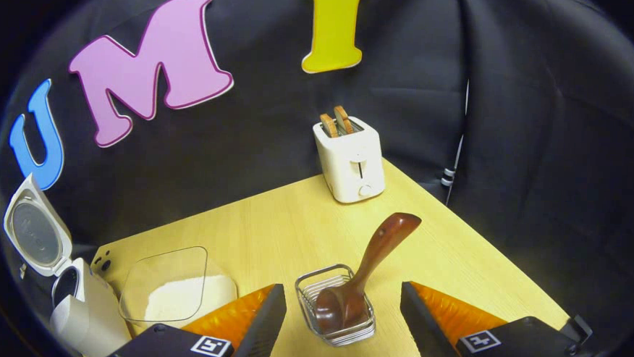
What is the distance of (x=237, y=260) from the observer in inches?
17.47

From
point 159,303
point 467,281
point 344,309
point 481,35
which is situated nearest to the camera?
point 344,309

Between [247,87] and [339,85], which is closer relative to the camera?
[247,87]

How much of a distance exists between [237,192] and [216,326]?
0.59 meters

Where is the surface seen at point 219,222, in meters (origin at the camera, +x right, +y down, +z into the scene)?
(-0.263, 0.131, 0.579)

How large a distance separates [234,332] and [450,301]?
113 millimetres

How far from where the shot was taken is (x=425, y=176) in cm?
73.2

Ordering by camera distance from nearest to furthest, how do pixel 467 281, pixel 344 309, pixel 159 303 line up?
pixel 344 309 → pixel 467 281 → pixel 159 303

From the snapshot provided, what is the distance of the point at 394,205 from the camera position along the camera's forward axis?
496 mm

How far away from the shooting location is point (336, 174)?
0.50m

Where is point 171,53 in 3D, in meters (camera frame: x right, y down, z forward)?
(-0.292, -0.281, 0.329)

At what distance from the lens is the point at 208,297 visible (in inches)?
13.05

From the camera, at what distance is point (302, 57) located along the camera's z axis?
46.0 centimetres

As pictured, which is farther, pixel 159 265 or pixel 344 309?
pixel 159 265

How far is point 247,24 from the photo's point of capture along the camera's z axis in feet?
1.17

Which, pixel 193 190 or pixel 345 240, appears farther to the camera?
pixel 193 190

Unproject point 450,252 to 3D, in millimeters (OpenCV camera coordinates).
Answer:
(229, 143, 337)

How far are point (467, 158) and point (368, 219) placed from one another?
402mm

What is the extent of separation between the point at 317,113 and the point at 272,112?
11.9 centimetres

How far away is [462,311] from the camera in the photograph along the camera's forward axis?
8.2 centimetres

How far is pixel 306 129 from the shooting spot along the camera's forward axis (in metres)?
0.60

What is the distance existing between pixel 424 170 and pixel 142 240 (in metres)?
0.96

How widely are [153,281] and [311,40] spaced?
0.66 m
